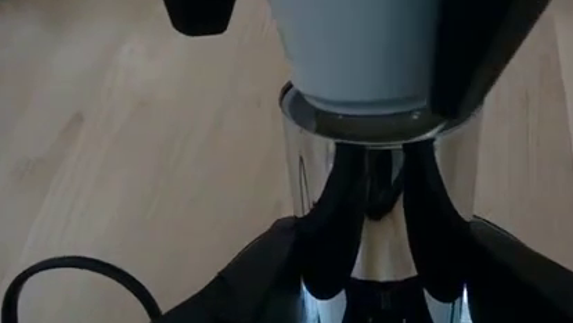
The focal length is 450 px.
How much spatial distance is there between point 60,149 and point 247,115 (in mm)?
111

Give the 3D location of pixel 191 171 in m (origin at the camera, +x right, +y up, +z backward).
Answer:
(-0.049, -0.005, -0.242)

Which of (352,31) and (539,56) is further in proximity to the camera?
(539,56)

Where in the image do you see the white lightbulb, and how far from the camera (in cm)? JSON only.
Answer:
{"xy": [352, 6], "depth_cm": 6.6}

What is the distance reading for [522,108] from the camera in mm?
212

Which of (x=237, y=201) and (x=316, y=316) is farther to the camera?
(x=237, y=201)

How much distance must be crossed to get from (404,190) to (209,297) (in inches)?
1.50

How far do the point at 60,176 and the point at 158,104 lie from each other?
2.58 inches

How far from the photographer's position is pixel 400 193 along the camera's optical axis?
8.1cm

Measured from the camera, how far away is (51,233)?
243 mm

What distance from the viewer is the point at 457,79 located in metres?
0.067

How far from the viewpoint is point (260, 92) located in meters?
0.259

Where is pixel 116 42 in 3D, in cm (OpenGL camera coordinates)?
(-11.2, 7.9, -31.3)

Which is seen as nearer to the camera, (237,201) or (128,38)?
(237,201)

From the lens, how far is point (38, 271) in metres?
0.233

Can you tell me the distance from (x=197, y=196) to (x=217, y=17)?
0.452 ft

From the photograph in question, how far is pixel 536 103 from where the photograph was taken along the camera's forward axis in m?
0.211

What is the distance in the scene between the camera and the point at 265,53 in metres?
0.275
